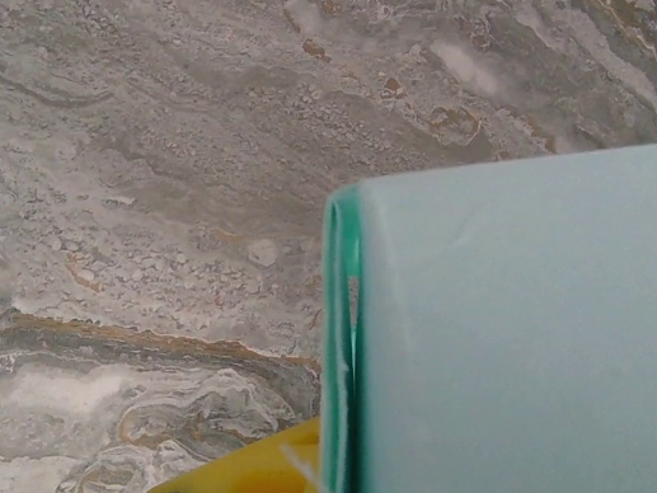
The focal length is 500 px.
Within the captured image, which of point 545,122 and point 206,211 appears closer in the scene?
point 206,211

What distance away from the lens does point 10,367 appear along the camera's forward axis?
0.562 feet

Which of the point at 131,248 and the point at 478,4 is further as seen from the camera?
the point at 478,4

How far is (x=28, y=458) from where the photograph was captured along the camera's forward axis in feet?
0.556

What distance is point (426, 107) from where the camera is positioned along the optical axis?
0.204 metres

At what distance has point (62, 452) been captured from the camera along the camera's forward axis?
0.171 metres

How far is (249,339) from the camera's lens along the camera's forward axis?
0.604ft

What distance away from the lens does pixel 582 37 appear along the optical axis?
219 millimetres

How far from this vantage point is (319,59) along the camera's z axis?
0.652 feet

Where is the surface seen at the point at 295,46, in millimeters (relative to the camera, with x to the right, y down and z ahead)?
(-13, -79, 198)

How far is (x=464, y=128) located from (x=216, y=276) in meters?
0.116

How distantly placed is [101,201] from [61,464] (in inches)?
3.58

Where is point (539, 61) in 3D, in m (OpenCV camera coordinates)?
(0.092, -0.081, 0.214)

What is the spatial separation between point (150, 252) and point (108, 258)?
0.047 feet

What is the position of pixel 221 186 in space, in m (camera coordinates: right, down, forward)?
(-0.039, -0.022, 0.188)

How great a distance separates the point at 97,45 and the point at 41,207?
0.205 feet

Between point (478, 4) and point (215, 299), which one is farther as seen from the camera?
point (478, 4)

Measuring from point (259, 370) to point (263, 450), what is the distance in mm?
110

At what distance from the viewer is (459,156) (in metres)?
0.204

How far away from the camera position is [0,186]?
17.6 cm
